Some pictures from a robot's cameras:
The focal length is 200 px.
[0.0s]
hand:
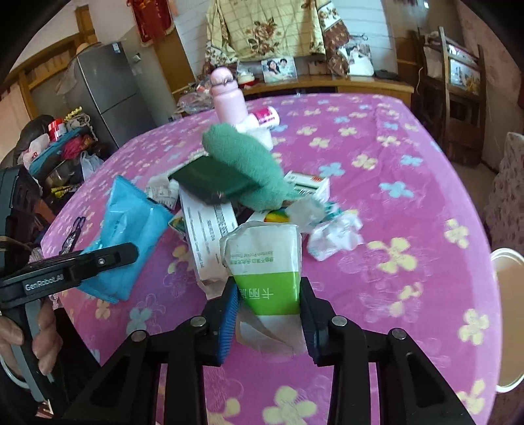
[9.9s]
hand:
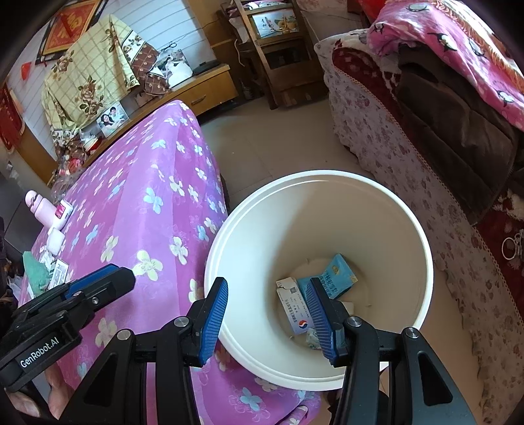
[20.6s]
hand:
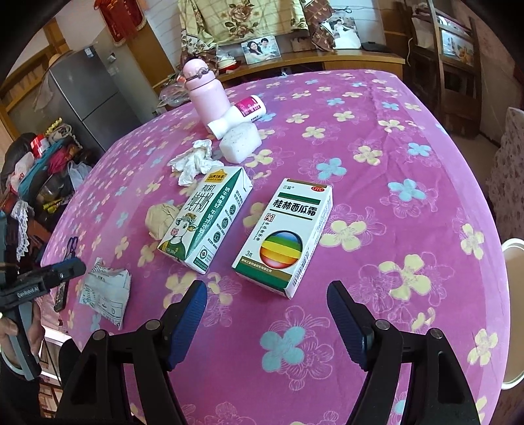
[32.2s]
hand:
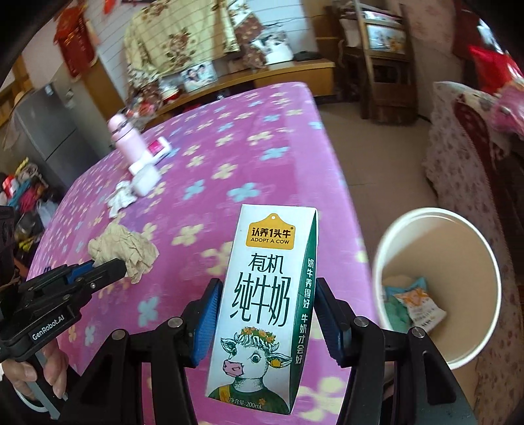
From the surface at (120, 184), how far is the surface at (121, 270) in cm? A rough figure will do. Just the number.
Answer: 30
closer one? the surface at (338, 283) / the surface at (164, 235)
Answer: surface at (338, 283)
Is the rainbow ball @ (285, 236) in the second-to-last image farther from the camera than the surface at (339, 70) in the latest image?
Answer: no
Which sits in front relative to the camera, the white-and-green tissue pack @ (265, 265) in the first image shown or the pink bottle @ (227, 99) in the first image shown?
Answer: white-and-green tissue pack
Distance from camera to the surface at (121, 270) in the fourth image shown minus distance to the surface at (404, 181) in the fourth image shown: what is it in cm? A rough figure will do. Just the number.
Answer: -59
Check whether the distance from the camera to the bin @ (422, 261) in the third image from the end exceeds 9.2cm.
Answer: yes
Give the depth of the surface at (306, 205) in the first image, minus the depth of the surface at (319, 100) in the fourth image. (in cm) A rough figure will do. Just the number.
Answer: -117
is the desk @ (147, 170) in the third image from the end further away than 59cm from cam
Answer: no
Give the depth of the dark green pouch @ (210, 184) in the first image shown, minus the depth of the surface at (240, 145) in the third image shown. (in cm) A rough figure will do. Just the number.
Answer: -10
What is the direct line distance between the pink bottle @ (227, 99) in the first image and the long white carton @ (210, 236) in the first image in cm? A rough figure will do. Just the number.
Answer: 33
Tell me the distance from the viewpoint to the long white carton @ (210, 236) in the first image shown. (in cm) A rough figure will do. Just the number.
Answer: 17
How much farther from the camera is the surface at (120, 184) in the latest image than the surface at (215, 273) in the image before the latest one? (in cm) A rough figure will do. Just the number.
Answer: 15
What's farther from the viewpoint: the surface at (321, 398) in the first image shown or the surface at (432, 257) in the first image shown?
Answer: surface at (432, 257) in the first image shown
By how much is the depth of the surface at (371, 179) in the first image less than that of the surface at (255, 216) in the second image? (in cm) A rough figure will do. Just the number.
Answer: 6
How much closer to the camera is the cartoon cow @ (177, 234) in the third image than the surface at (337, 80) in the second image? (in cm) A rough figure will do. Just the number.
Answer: 29
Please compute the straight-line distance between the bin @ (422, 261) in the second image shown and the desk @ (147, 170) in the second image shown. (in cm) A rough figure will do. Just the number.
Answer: 39
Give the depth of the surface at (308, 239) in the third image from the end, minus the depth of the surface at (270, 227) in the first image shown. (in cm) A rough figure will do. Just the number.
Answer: 28
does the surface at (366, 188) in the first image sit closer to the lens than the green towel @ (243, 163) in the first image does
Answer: no
